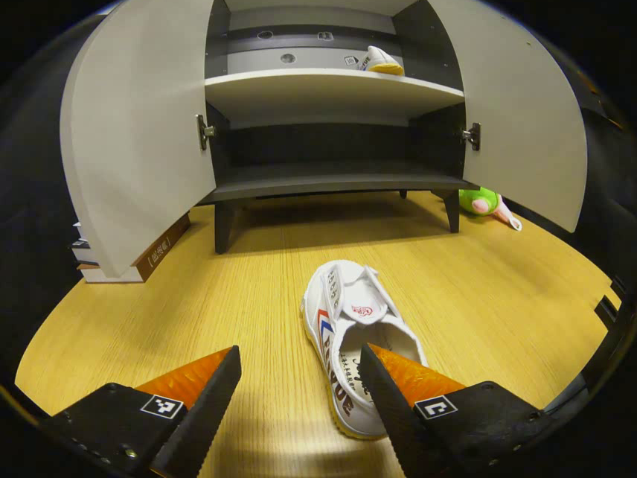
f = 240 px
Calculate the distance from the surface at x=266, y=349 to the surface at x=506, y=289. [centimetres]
32.3
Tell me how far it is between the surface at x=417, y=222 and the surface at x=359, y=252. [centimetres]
17.9
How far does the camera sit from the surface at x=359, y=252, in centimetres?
35.3
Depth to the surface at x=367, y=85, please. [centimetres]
29.2
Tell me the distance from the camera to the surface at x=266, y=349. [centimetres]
20.2
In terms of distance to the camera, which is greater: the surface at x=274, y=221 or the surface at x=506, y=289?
surface at x=274, y=221
